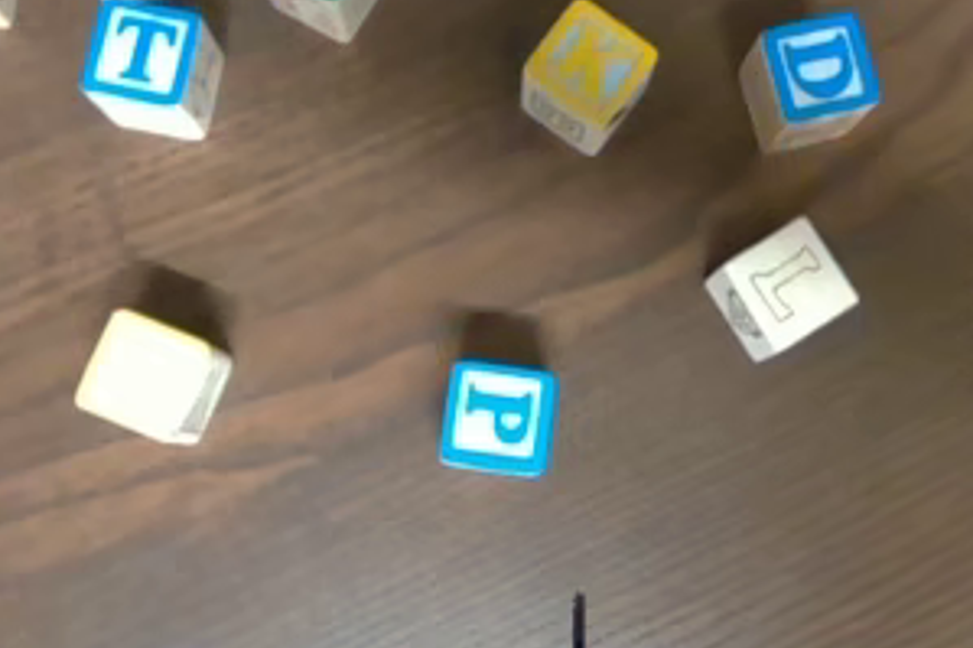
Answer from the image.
(1) If the blue block near (493, 441) tows the cube near (782, 294) behind it, which way is the pair heading in the image, right or left?
Options: left | right
Solution: left
(2) Starting at the cube near (782, 294) in the picture, which horizontal direction leads toward the blue block near (493, 441), right or left?
Options: left | right
Solution: left
